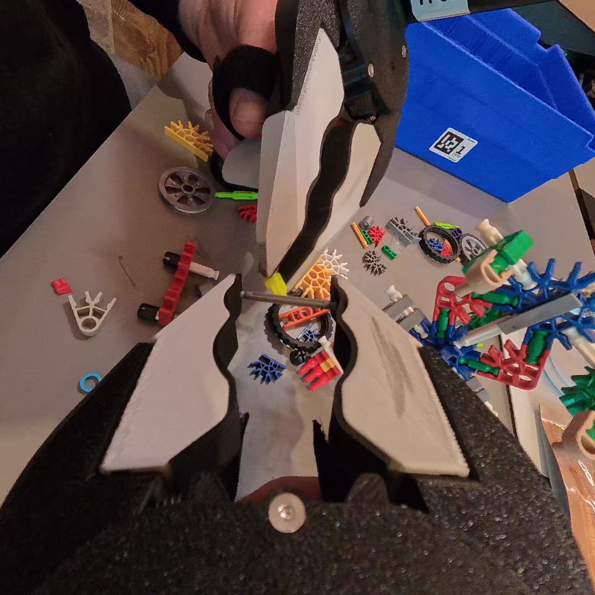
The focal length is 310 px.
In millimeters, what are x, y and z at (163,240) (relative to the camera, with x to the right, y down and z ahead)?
(-89, -37, 206)

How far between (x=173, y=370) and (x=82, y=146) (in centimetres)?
20.2

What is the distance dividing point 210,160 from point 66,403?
7.54 inches

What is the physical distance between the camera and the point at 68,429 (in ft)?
0.216

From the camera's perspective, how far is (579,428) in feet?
0.339

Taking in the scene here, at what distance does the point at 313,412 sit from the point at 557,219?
492 mm

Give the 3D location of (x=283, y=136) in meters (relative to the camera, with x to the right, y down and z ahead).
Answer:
(-0.006, -0.063, 0.126)

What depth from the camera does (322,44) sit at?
0.439ft

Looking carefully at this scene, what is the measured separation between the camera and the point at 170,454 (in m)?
0.062

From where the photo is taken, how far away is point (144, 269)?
7.58 inches

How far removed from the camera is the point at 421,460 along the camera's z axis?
63 millimetres

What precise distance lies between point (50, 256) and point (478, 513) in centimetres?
21.7

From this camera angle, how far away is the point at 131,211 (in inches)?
8.12

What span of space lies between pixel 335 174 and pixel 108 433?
14.3cm

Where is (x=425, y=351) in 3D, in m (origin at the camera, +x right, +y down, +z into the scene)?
(0.037, 0.016, 0.092)

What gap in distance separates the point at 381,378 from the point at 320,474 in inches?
5.12

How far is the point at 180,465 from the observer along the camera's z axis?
0.199 ft

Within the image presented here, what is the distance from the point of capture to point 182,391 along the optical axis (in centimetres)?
7.6
